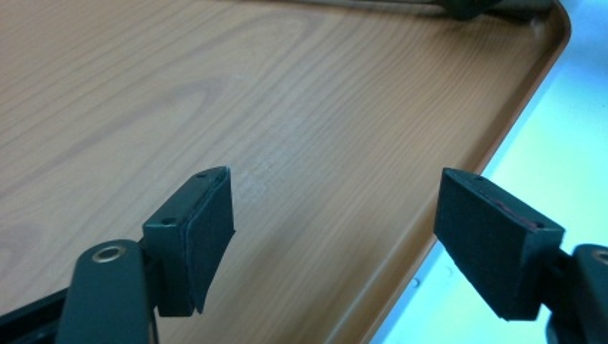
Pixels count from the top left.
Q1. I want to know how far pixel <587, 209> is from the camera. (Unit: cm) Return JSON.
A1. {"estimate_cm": 14.3}

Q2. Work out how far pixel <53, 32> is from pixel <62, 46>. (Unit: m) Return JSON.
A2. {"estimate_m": 0.012}

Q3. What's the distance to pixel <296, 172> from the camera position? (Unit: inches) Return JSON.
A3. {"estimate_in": 5.5}

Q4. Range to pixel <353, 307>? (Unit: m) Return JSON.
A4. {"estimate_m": 0.119}

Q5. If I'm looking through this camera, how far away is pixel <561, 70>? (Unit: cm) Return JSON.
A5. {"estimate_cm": 17.4}

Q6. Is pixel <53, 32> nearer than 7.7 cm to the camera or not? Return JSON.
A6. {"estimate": false}

